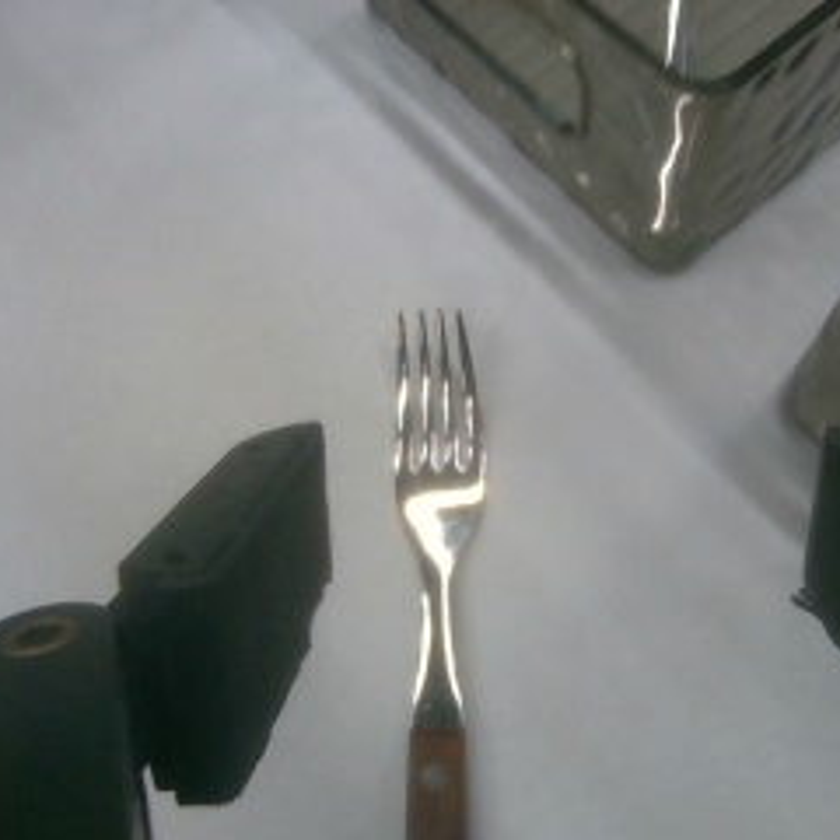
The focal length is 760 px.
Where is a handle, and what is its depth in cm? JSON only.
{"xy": [435, 743], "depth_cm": 17.9}
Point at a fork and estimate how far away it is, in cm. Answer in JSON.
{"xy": [442, 442], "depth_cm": 21.1}
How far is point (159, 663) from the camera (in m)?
0.07
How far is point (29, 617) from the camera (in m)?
0.07
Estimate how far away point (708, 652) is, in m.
0.19
